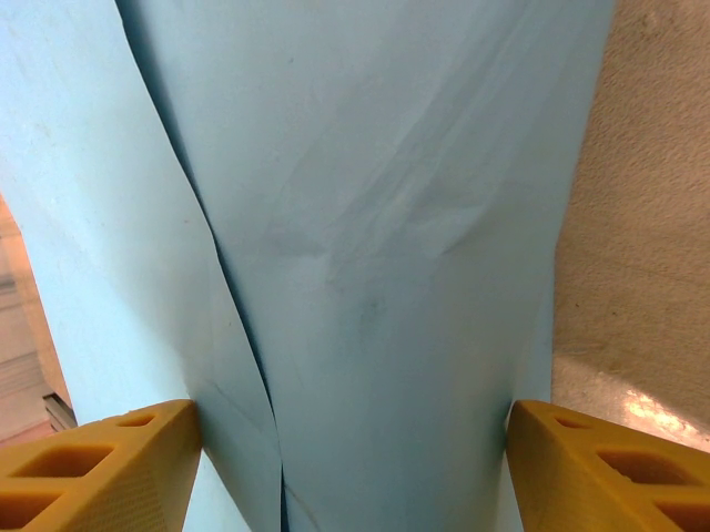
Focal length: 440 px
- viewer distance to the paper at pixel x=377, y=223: 8 cm
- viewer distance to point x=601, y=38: 9 cm
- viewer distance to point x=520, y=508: 9 cm
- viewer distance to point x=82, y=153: 10 cm
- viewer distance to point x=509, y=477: 10 cm
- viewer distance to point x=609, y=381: 10 cm
